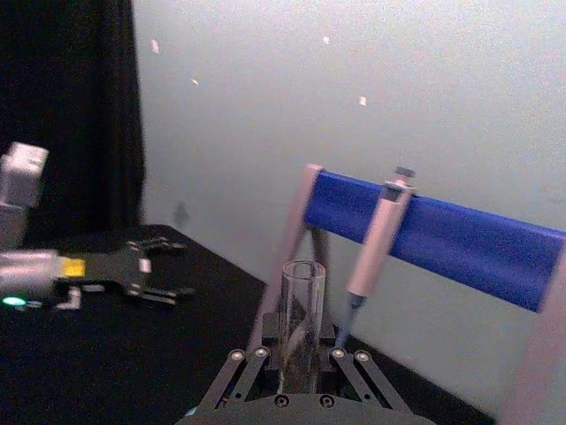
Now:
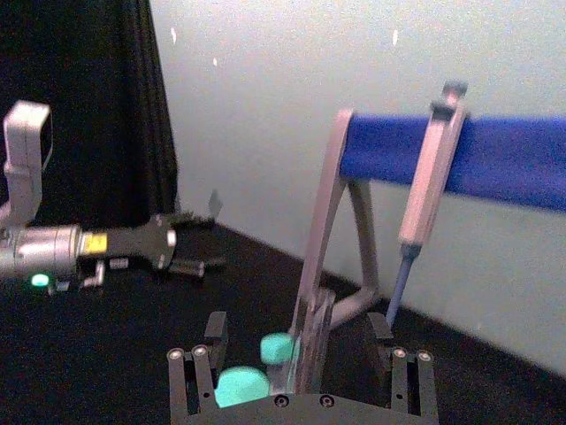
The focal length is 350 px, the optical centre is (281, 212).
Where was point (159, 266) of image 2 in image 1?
[132, 293]
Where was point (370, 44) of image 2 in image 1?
[341, 100]
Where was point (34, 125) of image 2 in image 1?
[33, 169]
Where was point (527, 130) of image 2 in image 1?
[456, 217]
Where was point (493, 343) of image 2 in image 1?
[420, 374]
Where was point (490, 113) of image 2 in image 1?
[434, 181]
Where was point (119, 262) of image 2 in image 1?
[93, 287]
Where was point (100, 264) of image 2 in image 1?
[75, 288]
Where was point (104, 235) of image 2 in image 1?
[81, 261]
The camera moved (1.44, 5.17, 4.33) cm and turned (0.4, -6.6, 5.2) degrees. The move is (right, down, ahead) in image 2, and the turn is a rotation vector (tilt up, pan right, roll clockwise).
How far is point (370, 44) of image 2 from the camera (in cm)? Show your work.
Same point in image 1: (341, 100)
Lens distortion: small
Without the rotation = (341, 100) rotated by (-0.4, 6.6, -5.2) degrees = (373, 93)
Shift in y = 93 - 44 = 49 px
Pixels from centre = 93 - 212 = -119 px
Depth = (focal length * move down - pixels from centre * move ahead) / shift = (350 * 5.17 - (-119) * 4.33) / 49 = (1809.5 - (-515.27)) / 49 = 2324.77 / 49 = 47.4 cm
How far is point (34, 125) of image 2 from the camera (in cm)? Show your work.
Same point in image 1: (33, 169)
Lens distortion: small
Without the rotation = (33, 169) rotated by (-0.4, 6.6, -5.2) degrees = (87, 194)
Shift in y = 194 - 125 = 69 px
Pixels from centre = 194 - 212 = -18 px
Depth = (focal length * move down - pixels from centre * move ahead) / shift = (350 * 5.17 - (-18) * 4.33) / 69 = (1809.5 - (-77.94)) / 69 = 1887.44 / 69 = 27.4 cm
